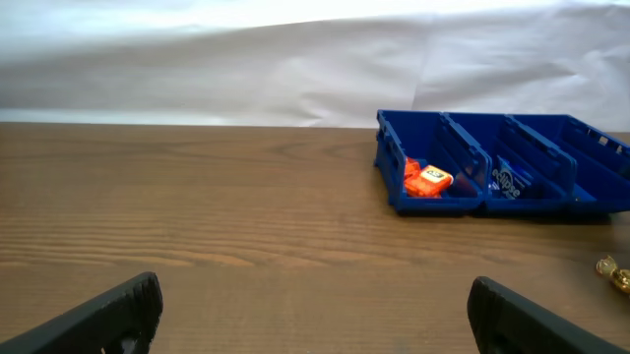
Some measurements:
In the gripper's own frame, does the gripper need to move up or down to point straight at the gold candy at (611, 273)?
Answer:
Down.
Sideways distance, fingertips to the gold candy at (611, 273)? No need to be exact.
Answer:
12 in to the right.
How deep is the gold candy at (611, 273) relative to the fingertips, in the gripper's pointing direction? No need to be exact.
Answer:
8 in.
